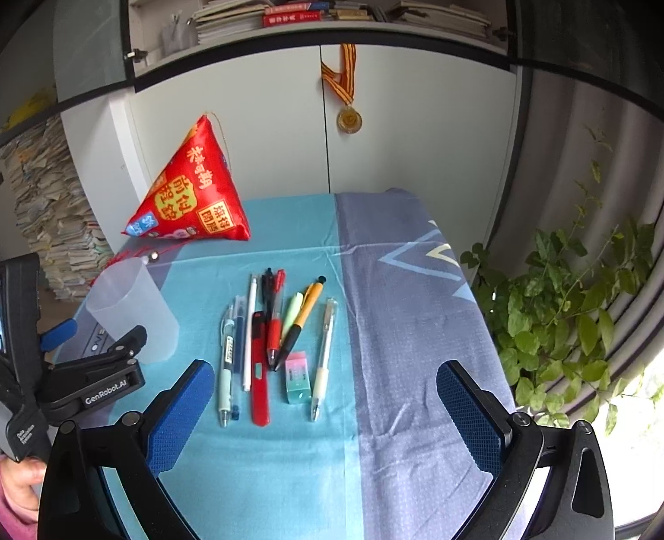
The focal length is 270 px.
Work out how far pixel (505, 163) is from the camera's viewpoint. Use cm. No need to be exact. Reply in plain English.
From where the picture was taken, pixel (505, 163) is about 62 cm away.
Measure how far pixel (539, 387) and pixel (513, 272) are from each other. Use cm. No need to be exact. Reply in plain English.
The 3D distance between pixel (539, 387) and pixel (513, 272) comes to 47 cm.
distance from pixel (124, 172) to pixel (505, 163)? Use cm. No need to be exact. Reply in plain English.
Straight-line distance, pixel (124, 172) to pixel (505, 163): 109 cm.
